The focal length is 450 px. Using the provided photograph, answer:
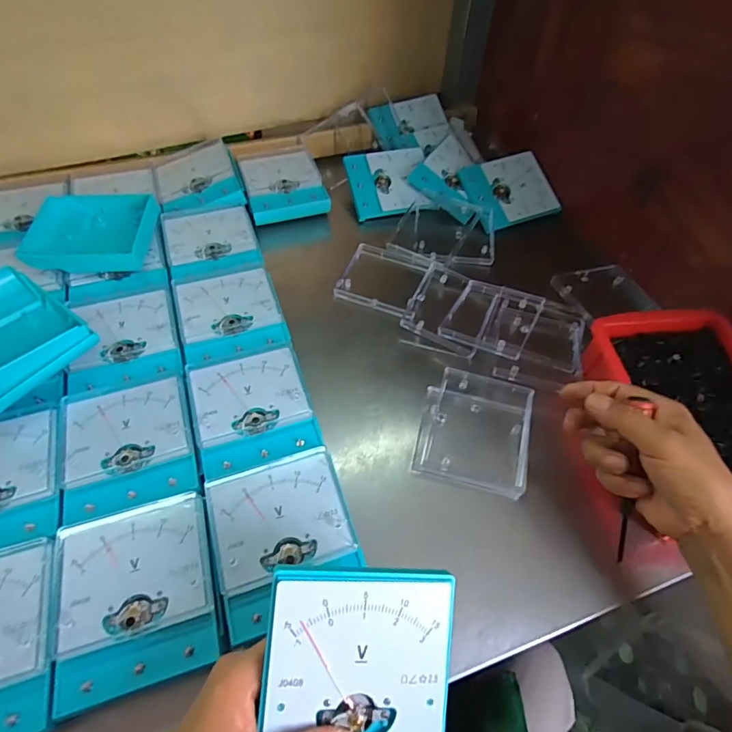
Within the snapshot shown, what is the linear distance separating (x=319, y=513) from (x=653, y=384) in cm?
32.1

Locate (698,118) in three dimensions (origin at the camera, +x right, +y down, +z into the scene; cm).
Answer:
(29.7, -22.1, 40.3)

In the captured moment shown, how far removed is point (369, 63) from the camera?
0.626 m

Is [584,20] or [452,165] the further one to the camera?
[452,165]

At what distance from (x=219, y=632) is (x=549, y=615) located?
23.6 cm

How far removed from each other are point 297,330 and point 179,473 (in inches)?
7.17

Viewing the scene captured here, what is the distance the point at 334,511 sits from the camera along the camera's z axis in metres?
0.341

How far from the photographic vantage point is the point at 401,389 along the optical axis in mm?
447

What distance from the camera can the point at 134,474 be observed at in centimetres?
35.5

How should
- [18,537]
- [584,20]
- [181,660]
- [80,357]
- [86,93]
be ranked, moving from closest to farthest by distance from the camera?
[181,660] → [18,537] → [80,357] → [584,20] → [86,93]

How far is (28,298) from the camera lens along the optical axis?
41.1cm

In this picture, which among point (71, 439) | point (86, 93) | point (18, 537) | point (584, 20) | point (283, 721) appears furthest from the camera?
point (86, 93)

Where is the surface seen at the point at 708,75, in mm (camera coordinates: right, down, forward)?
(292, -247, 384)

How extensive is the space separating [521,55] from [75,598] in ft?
2.423

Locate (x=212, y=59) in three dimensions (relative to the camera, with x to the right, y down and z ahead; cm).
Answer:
(-18.8, -37.3, 54.9)

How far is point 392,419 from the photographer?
0.427m

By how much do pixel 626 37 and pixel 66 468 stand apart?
0.643m

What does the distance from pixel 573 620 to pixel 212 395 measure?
337mm

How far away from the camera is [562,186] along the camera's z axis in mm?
589

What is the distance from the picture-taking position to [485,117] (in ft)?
2.253

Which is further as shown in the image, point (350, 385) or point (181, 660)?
point (350, 385)

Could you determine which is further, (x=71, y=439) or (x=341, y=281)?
(x=341, y=281)

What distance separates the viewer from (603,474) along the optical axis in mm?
333
